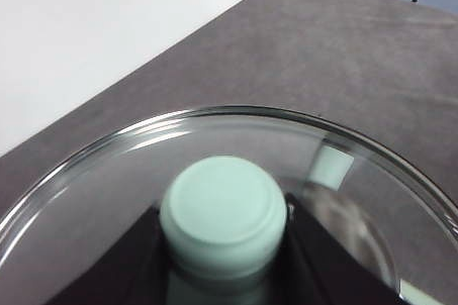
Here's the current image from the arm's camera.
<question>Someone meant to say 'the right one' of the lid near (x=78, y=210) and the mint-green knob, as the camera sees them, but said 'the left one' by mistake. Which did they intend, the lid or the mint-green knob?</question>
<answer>the mint-green knob</answer>
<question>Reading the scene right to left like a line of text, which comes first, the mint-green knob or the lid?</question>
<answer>the mint-green knob</answer>
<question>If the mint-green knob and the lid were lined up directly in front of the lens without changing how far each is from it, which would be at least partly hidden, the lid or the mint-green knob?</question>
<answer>the lid</answer>
